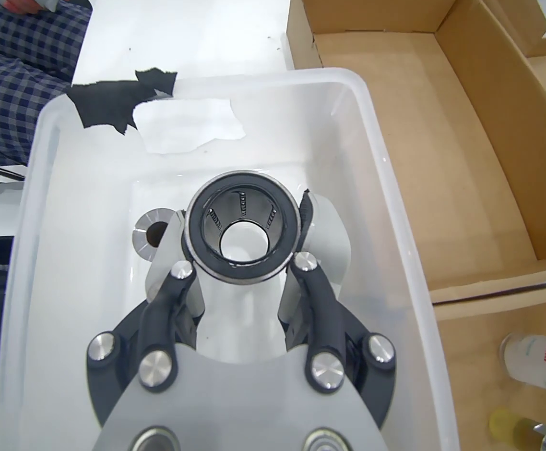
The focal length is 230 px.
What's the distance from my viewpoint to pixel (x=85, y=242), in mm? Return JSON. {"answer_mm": 154}
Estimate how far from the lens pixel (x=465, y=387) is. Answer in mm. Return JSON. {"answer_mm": 187}
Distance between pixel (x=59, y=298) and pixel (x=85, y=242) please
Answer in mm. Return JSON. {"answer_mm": 44}
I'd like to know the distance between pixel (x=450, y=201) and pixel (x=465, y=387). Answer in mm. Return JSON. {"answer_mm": 159}
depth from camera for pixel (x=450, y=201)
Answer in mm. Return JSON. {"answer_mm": 227}
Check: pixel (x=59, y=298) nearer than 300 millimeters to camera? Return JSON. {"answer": true}
